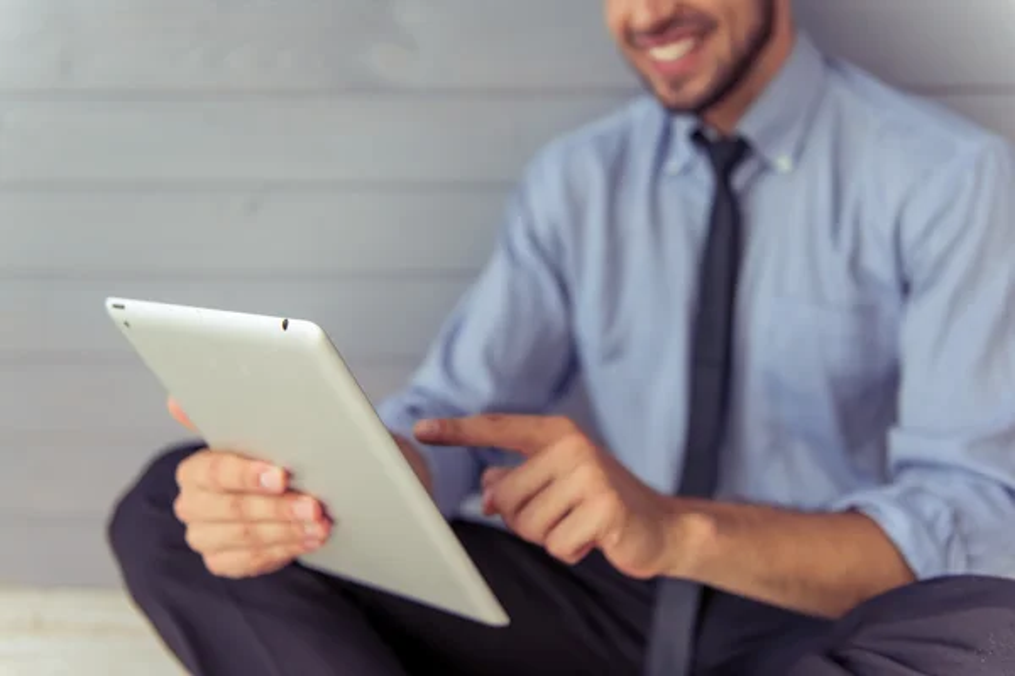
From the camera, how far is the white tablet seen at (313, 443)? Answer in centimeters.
102.8 centimeters

